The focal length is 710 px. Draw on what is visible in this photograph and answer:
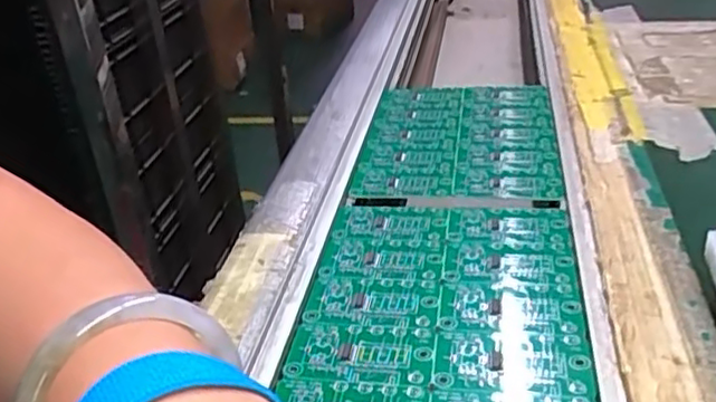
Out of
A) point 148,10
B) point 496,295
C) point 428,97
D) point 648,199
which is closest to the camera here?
point 496,295

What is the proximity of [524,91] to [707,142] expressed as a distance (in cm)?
15.9

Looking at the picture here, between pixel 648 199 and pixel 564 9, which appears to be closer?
pixel 648 199

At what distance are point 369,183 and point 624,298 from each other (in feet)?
0.610

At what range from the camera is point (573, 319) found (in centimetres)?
31.6

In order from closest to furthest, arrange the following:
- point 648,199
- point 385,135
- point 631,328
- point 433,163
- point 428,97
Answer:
point 631,328, point 648,199, point 433,163, point 385,135, point 428,97

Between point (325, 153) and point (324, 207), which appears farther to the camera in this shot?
point (325, 153)

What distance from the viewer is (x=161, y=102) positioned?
94.8 centimetres

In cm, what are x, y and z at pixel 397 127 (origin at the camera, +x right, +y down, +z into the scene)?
(2.9, -5.4, 53.1)

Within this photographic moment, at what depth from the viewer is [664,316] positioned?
29.6 cm

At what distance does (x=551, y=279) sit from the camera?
1.122ft

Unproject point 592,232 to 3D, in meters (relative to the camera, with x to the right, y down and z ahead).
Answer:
(0.119, 0.016, 0.368)

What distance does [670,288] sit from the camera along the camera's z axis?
0.313 metres

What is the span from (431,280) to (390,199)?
9.5 centimetres

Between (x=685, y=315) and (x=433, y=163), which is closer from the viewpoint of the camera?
(x=685, y=315)

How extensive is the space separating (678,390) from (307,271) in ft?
0.572

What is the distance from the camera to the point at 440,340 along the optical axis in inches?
12.19

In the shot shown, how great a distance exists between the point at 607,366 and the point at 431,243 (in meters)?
0.123

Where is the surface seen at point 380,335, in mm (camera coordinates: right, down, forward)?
(10, 60, 315)

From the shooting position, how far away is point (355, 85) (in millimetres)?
592

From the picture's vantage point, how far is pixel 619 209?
379 mm

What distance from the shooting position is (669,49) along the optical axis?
0.611 metres

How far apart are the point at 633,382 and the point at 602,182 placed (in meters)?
0.163
